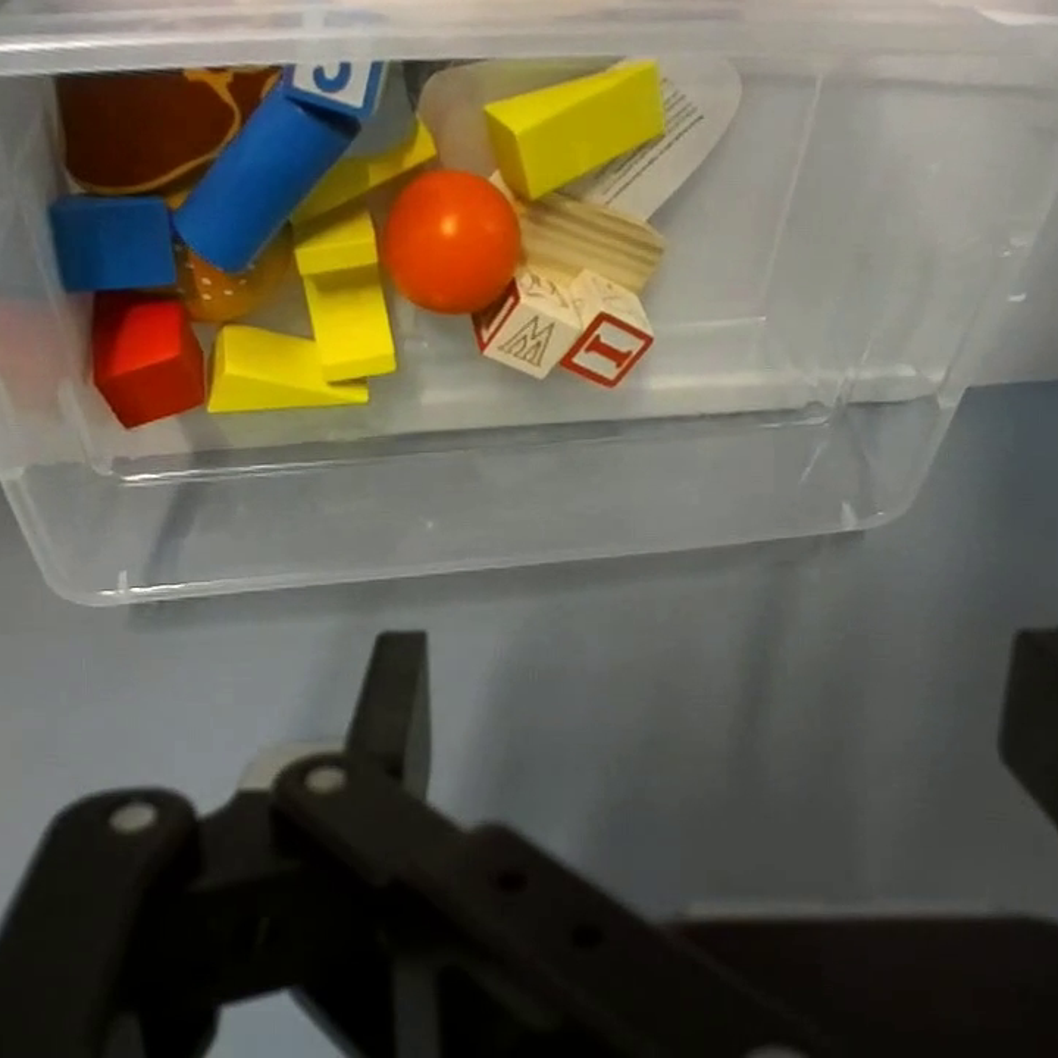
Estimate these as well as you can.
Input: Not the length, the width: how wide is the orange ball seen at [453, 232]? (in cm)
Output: 4.9
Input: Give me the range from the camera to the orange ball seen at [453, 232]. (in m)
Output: 0.385
